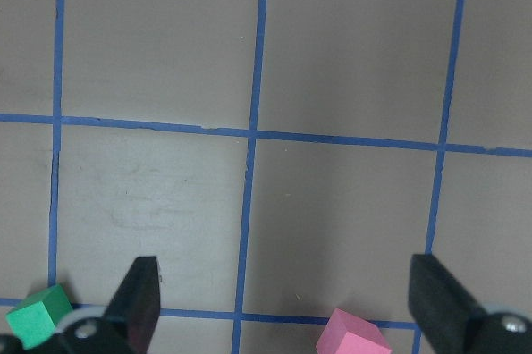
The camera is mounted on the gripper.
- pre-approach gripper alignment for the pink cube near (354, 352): 10.1 centimeters to the right, then 24.7 centimeters down
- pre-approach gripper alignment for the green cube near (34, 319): 26.9 centimeters to the left, then 20.3 centimeters down
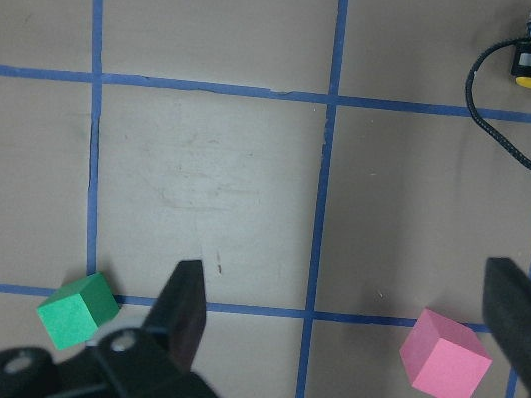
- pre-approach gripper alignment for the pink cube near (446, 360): 11.9 centimeters to the right, then 22.2 centimeters down
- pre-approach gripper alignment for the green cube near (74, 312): 24.5 centimeters to the left, then 17.0 centimeters down
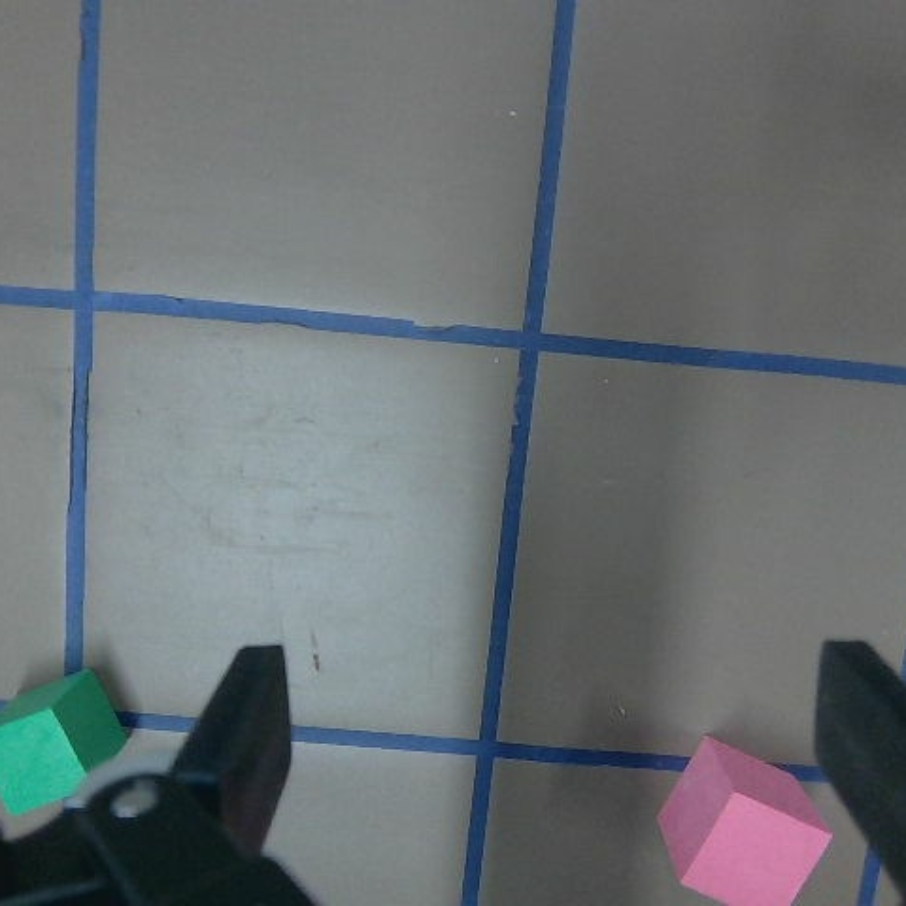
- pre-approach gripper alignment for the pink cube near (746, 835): 11.9 centimeters to the right, then 22.2 centimeters down
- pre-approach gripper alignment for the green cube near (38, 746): 24.7 centimeters to the left, then 17.1 centimeters down
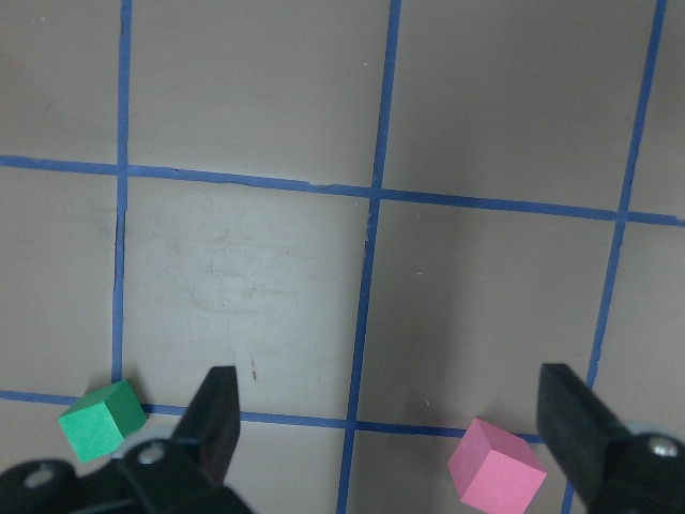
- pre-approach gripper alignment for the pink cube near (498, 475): 11.9 centimeters to the right, then 22.4 centimeters down
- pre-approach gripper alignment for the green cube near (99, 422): 24.5 centimeters to the left, then 17.0 centimeters down
